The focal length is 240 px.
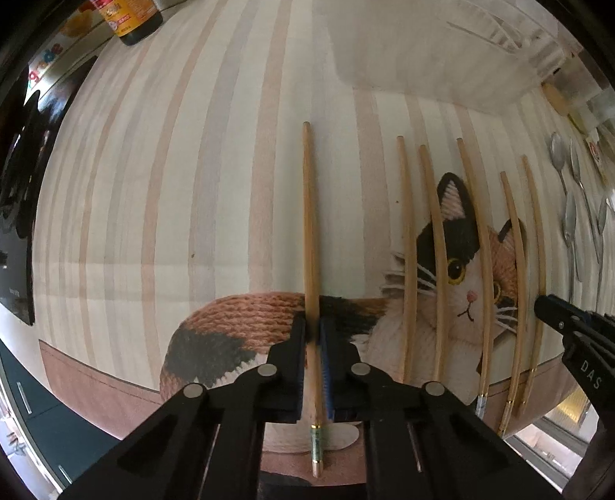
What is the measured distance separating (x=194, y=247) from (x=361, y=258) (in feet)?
0.317

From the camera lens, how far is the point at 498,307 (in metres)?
0.124

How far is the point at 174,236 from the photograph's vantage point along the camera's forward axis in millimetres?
132

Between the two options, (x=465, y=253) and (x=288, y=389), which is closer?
(x=288, y=389)

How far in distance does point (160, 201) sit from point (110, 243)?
0.183 feet

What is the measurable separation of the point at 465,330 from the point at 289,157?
0.508 feet

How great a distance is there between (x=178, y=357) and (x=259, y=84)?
0.636ft

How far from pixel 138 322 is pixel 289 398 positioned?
12.5 cm

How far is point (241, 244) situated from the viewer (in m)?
0.131

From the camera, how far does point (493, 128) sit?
136 millimetres

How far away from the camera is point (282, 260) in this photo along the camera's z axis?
129 mm

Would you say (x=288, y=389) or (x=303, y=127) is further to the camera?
(x=303, y=127)

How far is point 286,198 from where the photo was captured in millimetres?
132

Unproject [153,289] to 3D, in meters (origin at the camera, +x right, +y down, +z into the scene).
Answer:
(-0.099, 0.024, 0.129)

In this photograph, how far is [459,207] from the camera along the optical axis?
0.427 feet

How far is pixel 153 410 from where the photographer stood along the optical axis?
0.398 ft

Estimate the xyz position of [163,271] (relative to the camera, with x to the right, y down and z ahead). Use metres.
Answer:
(-0.091, 0.012, 0.130)

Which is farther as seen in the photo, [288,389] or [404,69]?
[404,69]

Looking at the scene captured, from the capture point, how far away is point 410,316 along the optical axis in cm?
12.5

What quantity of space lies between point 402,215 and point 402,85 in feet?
0.351

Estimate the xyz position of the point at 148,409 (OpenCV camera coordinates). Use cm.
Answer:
(-12.3, 11.9, 12.2)
